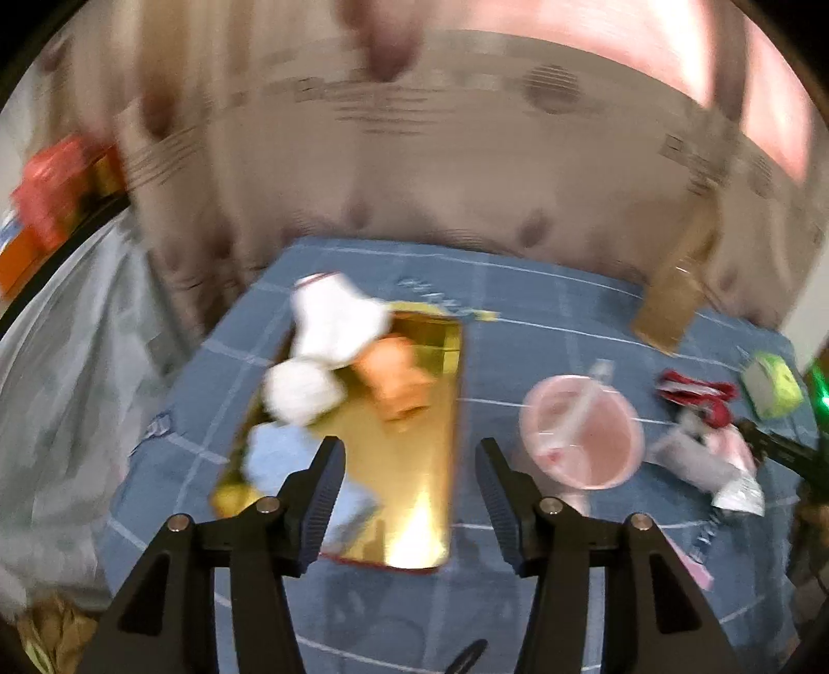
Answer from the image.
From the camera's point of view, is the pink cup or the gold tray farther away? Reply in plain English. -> That would be the gold tray.
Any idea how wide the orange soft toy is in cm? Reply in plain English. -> About 4.6 cm, judging by the image.
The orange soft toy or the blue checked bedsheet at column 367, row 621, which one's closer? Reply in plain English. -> Pretty sure it's the blue checked bedsheet.
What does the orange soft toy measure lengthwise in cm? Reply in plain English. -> Somewhere around 7.3 cm.
